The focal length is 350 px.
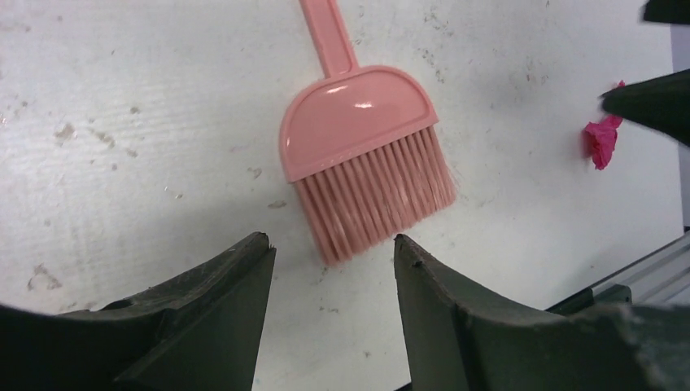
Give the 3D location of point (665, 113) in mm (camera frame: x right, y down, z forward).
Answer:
(138, -37, 150)

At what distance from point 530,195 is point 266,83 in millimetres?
251

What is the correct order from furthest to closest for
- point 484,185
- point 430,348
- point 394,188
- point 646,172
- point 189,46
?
point 646,172, point 484,185, point 394,188, point 189,46, point 430,348

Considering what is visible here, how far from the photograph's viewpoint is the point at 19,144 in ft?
0.54

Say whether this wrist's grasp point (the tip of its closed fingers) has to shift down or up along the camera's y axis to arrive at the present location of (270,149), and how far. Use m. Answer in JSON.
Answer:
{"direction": "up", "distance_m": 0.048}

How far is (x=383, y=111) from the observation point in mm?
249

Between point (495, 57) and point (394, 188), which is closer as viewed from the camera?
point (394, 188)

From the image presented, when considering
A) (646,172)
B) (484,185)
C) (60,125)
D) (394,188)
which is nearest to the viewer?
(60,125)

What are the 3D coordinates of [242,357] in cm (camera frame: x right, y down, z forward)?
(-3.1, 4.8, 10.6)

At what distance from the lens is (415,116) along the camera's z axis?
262 mm

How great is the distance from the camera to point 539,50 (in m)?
0.32

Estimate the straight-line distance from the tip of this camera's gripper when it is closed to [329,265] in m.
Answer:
0.09

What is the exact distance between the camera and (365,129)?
0.24 metres

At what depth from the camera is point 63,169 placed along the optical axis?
17.2cm

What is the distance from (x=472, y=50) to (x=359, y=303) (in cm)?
21.8

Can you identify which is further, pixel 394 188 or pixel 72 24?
pixel 394 188

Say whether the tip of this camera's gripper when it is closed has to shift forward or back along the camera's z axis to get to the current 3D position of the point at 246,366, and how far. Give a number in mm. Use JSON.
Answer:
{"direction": "back", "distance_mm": 38}

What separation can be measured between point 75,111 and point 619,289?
19.75 inches

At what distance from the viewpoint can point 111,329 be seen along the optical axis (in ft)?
0.16

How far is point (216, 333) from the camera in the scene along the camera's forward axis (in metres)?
0.09

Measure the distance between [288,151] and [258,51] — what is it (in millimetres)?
62

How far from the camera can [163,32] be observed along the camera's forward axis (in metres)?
0.19

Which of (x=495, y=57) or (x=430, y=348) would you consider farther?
(x=495, y=57)

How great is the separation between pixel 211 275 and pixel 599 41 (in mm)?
435

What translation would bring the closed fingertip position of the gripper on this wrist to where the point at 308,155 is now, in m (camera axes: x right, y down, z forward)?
(-0.017, -0.045, 0.077)

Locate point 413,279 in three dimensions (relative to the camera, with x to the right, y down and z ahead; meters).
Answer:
(0.020, 0.023, 0.102)

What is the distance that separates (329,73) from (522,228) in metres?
0.22
